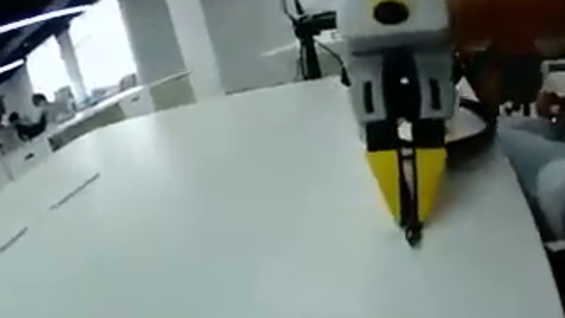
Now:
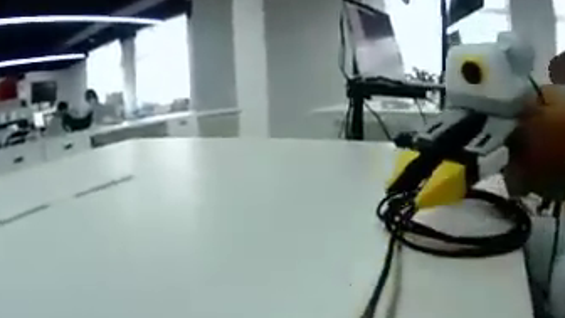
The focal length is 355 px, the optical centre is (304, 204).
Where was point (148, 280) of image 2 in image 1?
[143, 287]
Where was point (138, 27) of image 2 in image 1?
[70, 18]
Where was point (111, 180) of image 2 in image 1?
[81, 183]
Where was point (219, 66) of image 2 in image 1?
[159, 34]
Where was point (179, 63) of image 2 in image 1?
[118, 41]
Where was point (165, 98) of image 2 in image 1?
[113, 79]
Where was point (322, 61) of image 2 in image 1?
[262, 6]
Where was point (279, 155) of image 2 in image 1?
[240, 112]
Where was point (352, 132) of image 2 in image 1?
[308, 71]
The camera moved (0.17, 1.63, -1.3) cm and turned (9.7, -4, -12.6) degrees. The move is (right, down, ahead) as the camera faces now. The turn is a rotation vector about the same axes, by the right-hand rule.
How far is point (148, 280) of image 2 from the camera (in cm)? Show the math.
Same point in image 1: (143, 287)
Lens distortion: too large to triangulate
Depth by eye ~ 23.5 cm
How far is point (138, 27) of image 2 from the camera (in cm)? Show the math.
Same point in image 1: (70, 18)
Lens distortion: too large to triangulate
Depth by eye ~ 534.2 cm
